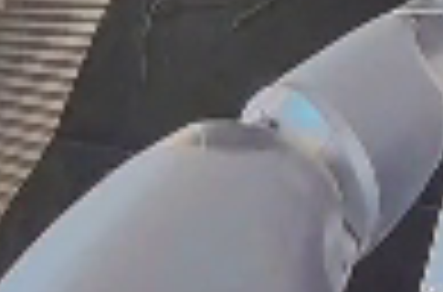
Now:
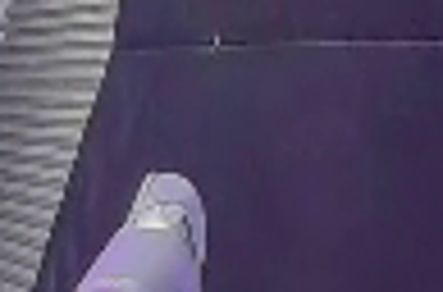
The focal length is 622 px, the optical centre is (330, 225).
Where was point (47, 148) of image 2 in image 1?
out of view
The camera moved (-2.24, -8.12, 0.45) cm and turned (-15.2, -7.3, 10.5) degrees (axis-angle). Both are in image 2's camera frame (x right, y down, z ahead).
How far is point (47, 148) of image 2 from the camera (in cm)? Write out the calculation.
In image 1: out of view, so can't triangulate
Depth: about 120.0 cm
